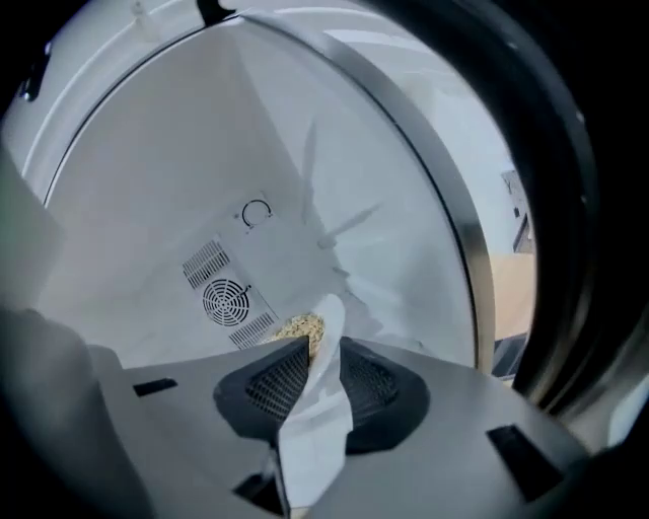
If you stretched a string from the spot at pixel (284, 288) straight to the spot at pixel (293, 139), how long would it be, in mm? approximately 202 mm
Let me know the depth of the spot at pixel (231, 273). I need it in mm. approximately 219 mm
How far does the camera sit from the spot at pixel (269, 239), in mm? approximately 225 mm
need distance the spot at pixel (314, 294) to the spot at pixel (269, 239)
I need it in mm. approximately 111 mm
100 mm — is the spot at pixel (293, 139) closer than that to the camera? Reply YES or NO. YES
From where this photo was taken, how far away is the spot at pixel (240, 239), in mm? approximately 219 mm
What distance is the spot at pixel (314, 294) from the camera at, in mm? approximately 240 mm
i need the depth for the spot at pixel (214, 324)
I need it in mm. approximately 219 mm
